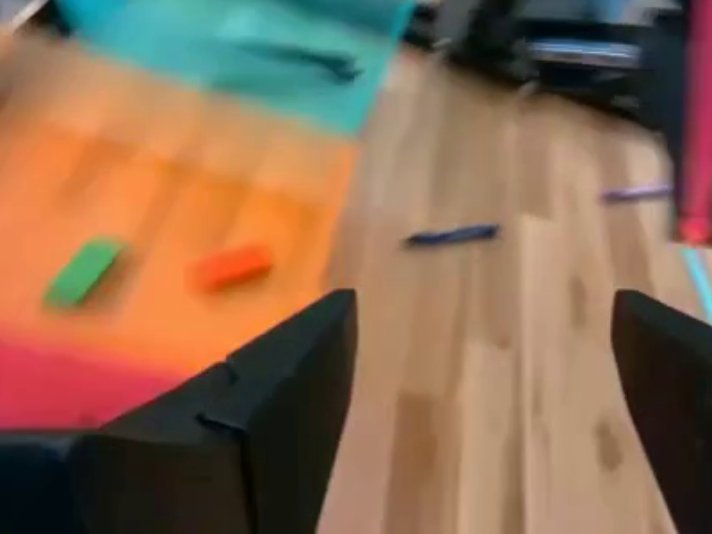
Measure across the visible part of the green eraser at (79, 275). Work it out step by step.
Physical size ≈ 4.8 cm
Opposite edges: (55, 305), (110, 240)
Size in pixels = √((110 - 55)² + (305 - 240)²) = 85 px
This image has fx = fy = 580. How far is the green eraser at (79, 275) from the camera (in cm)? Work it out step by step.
Depth = focal length · physical size / size in pixels = 580 · 4.8 / 85 = 32.8 cm
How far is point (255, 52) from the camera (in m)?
0.529
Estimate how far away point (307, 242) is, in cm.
42.0
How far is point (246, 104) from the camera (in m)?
0.405
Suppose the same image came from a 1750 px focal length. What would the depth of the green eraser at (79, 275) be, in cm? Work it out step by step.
Depth = focal length · physical size / size in pixels = 1750 · 4.8 / 85 = 98.8 cm
